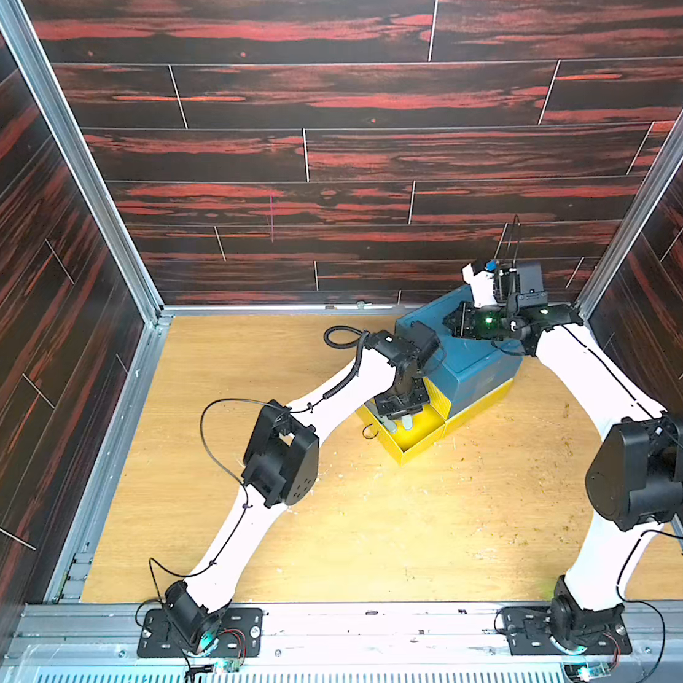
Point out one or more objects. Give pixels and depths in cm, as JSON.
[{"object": "teal yellow drawer cabinet", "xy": [469, 371], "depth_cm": 82.5}, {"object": "yellow bottom drawer", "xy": [429, 425], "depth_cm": 99.4}, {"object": "aluminium front rail", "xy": [302, 642], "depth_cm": 74.6}]
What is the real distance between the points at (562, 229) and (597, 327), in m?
0.337
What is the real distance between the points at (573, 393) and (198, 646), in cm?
64.3
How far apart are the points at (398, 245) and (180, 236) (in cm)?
53.5
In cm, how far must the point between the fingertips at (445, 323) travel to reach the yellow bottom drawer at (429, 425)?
23.6
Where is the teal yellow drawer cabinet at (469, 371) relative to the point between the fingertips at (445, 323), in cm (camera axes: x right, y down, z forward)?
2.5, 9.4, -8.7
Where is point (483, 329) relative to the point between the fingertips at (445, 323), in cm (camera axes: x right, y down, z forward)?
4.0, 1.9, -12.2
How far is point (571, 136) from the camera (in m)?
0.888
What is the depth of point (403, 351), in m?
0.707
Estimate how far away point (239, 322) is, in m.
1.214
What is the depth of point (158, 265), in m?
1.152
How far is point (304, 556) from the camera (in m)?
0.848
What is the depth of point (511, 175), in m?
0.946
